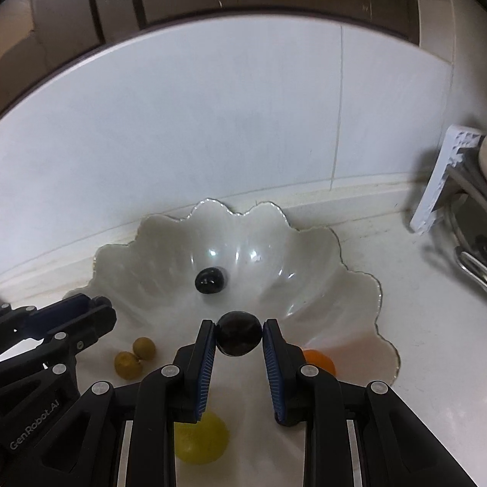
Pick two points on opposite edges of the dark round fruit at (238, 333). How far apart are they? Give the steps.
Real span ≈ 2.5 cm
Opposite edges: (238, 310), (238, 356)
Span in the image = 356 − 310 = 46 px
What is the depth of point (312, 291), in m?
0.206
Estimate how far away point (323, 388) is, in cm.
6.8
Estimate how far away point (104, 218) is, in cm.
23.7
